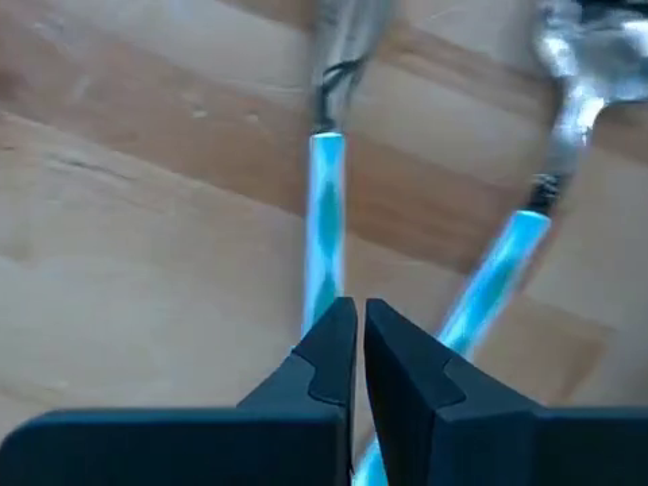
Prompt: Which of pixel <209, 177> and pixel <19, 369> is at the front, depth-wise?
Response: Pixel <209, 177>.

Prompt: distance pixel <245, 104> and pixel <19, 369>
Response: Around 12.0 cm.

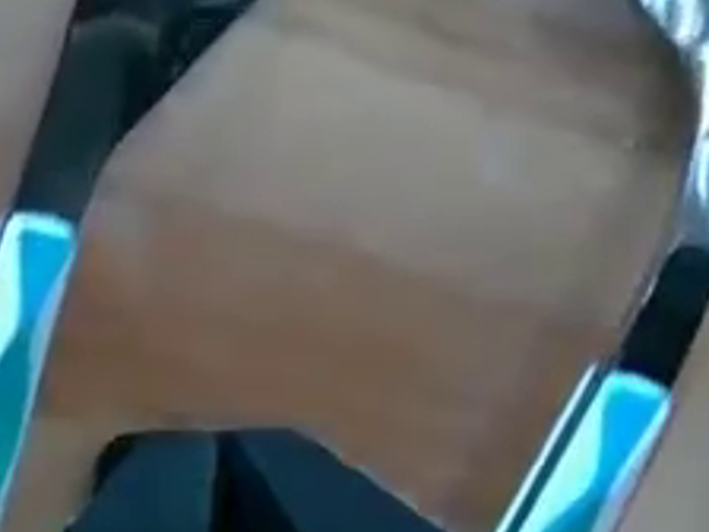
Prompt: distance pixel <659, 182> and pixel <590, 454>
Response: Around 2.8 cm.

